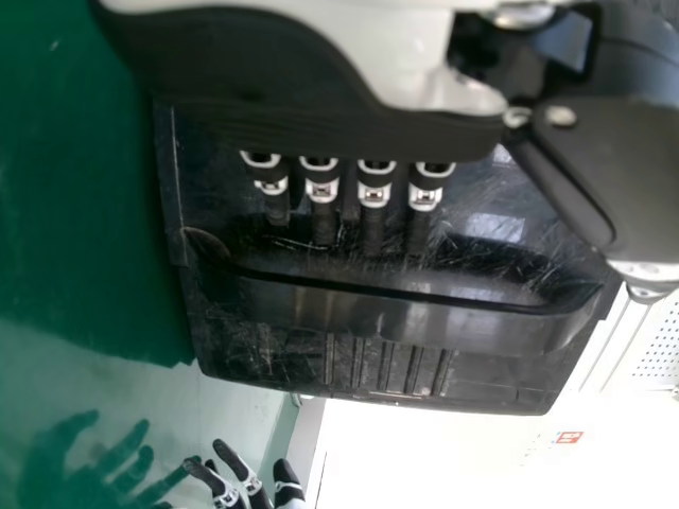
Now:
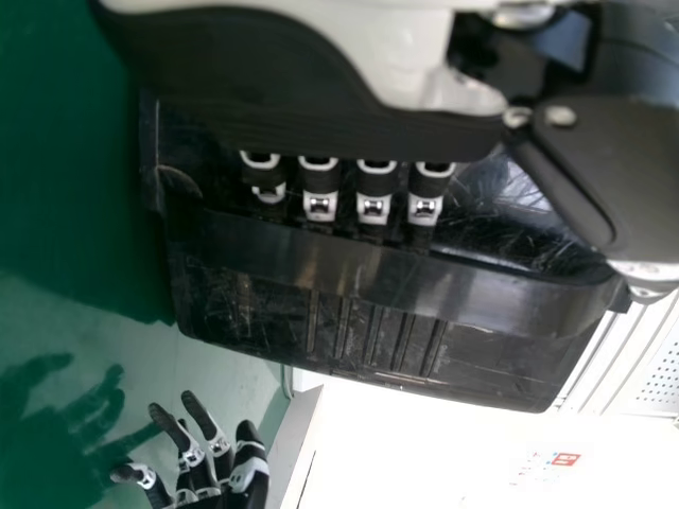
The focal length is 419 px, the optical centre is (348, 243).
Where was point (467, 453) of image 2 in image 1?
[474, 441]
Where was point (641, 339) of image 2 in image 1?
[633, 319]
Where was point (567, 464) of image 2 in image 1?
[571, 442]
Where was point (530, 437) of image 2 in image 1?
[534, 420]
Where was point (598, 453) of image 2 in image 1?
[601, 429]
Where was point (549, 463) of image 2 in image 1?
[553, 443]
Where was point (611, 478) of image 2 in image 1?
[615, 452]
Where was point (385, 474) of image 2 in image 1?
[396, 469]
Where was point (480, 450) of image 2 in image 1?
[486, 437]
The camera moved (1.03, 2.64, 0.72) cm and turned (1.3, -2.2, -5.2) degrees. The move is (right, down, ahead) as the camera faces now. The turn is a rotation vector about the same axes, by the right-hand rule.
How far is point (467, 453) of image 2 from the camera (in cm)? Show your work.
Same point in image 1: (474, 441)
Lens distortion: too large to triangulate
Depth by eye ≈ 69.2 cm
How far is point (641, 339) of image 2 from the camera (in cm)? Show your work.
Same point in image 1: (633, 319)
Lens distortion: too large to triangulate
Depth by eye ≈ 52.8 cm
